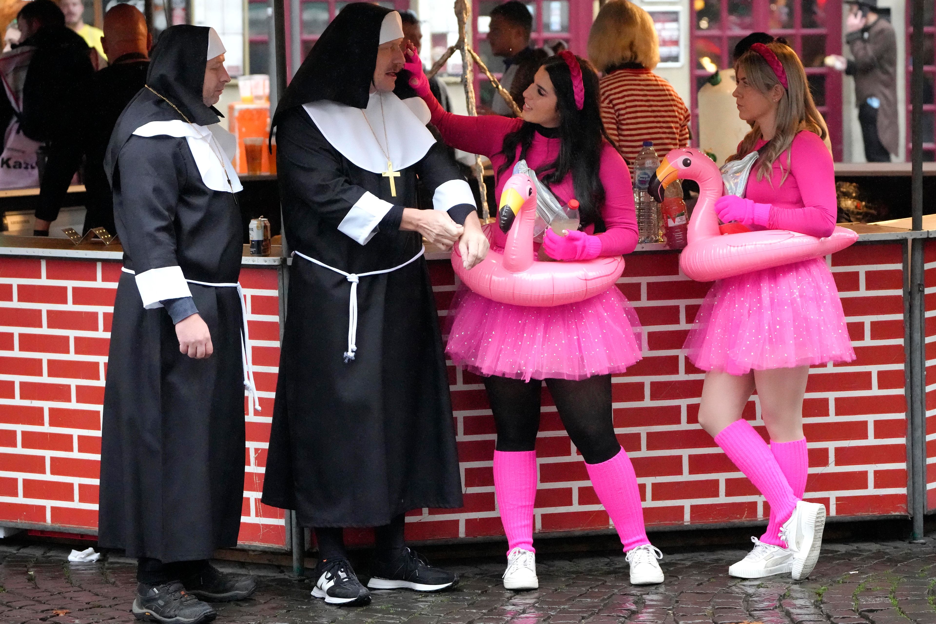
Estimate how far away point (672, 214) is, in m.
8.602
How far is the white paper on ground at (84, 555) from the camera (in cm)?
896.9
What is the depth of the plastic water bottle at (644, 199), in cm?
894.5
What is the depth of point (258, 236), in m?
8.469
